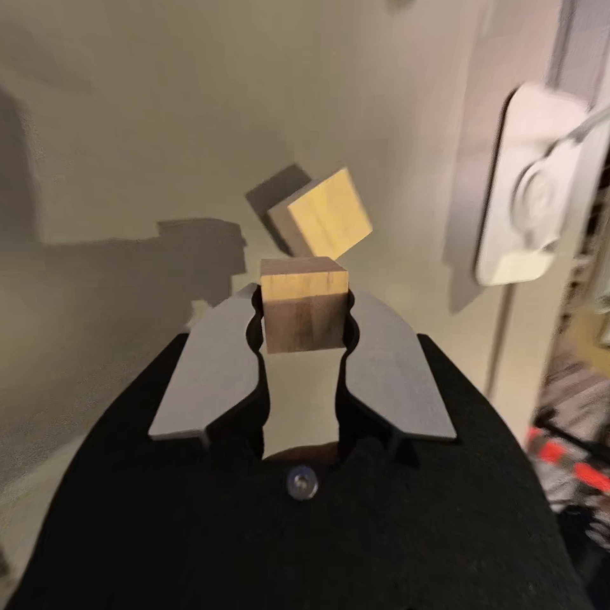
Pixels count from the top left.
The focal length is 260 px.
how far away is the spot at (149,37) from the camera in this shot
In centimeters, please. Answer: 15.8 cm
Tell me the distance from the viewpoint to the spot at (502,280). In centimeters, please. Answer: 36.0 cm
Which object has the greater depth, the spot at (598,100) or the spot at (213,129)? Answer: the spot at (598,100)
Along the viewing direction, how far away is the spot at (545,218) (centimeters)? Answer: 35.8 cm
